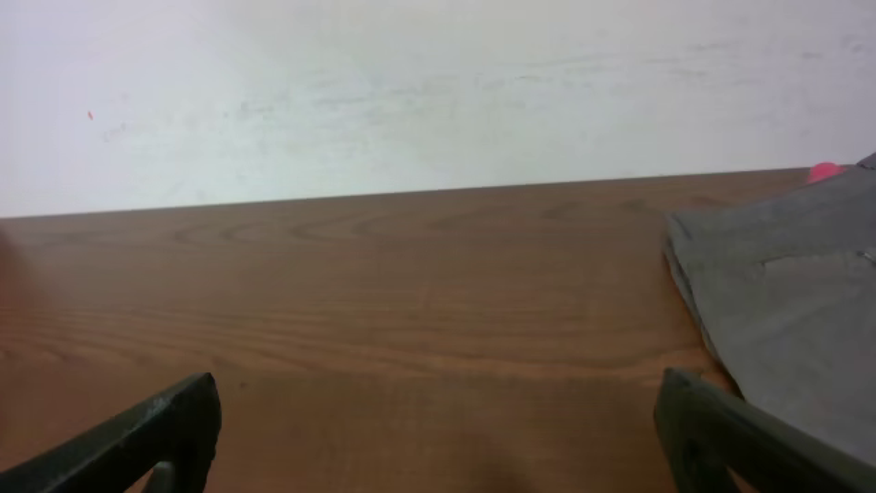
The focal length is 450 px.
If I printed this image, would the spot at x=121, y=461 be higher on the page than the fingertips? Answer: no
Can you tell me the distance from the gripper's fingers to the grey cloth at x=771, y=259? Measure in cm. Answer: approx 37.4 cm
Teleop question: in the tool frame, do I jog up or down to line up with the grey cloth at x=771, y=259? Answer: down
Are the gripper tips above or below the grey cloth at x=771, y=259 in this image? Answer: below
